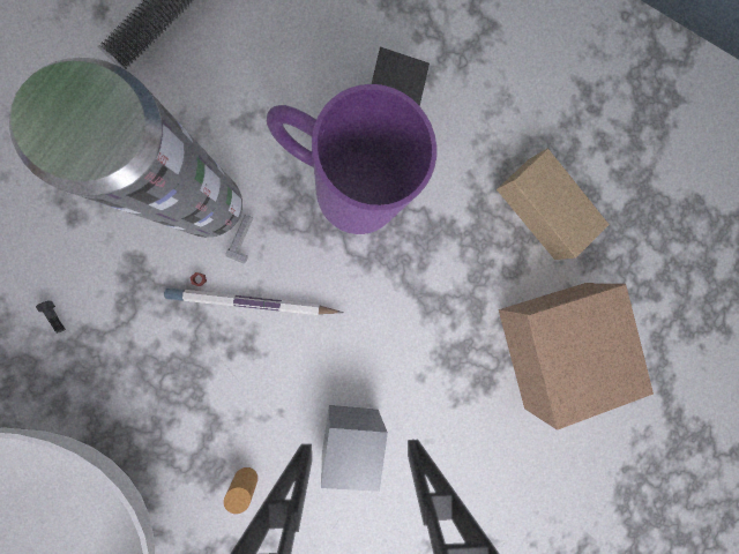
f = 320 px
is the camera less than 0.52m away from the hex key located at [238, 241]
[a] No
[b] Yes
[b]

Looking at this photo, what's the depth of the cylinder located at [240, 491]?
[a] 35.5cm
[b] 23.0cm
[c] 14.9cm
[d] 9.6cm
[b]

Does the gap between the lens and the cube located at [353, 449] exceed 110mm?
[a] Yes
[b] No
[a]

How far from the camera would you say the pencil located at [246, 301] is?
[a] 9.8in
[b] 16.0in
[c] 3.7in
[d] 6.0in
[a]

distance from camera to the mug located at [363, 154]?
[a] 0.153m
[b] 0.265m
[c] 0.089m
[b]

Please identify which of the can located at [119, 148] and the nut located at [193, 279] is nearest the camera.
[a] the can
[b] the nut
[a]

